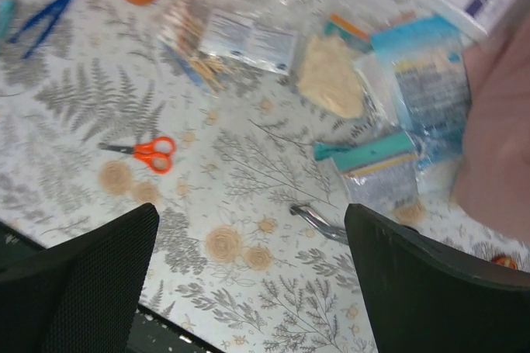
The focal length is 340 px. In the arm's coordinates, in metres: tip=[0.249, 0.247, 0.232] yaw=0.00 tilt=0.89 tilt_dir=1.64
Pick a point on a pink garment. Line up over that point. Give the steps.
Pink garment: pixel (516, 190)
Going straight down, the gripper lands at: (270, 188)
Error right in the picture ~ 0.170 m
Error up in the picture ~ 0.005 m
Picture right, in the arm's axes = (cos(yaw), sin(yaw)) = (cos(0.00), sin(0.00)) = (1.000, 0.000)
Picture up, in the arm's axes = (-sin(yaw), cos(yaw)) = (0.000, 1.000)
Move = error right * picture right + error up * picture up = 0.170 * (1.000, 0.000) + 0.005 * (0.000, 1.000) = (0.170, 0.005) m
Target = tip + move = (0.249, 0.247) + (0.170, 0.005) = (0.419, 0.252) m
Distance to move = sqrt(0.170**2 + 0.005**2) = 0.170 m
Lined up before moving (within 0.02 m)? 0.170 >= 0.02, so no
